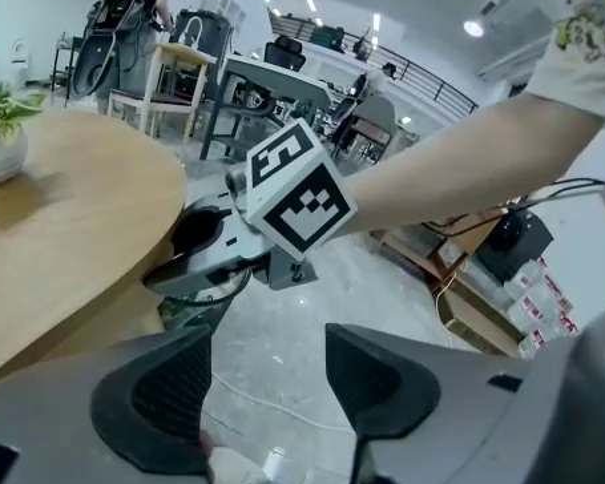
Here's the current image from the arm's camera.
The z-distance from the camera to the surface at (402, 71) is 188.8 in.
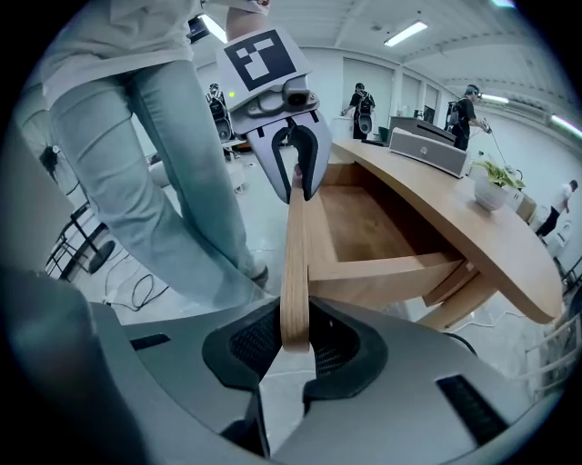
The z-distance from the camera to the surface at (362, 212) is 9.7 in.
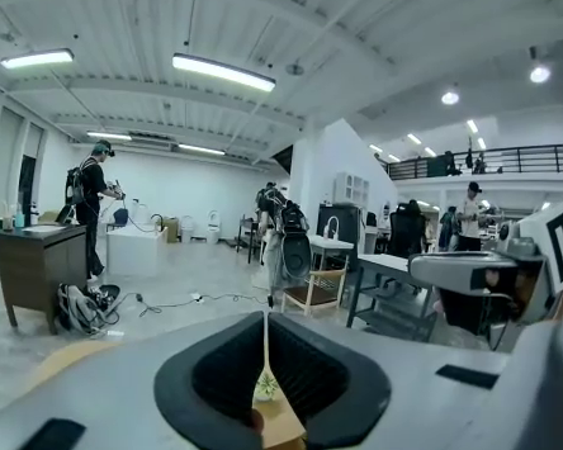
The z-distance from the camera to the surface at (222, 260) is 147.6 in.
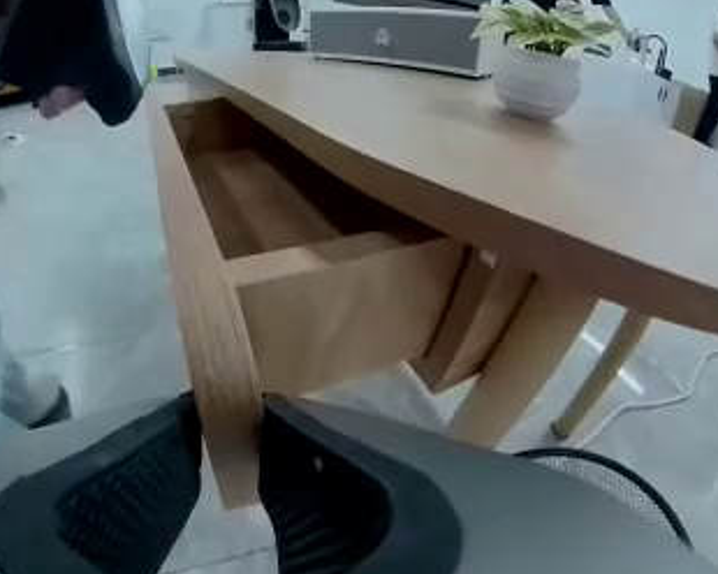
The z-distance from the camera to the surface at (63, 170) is 39.2 in.
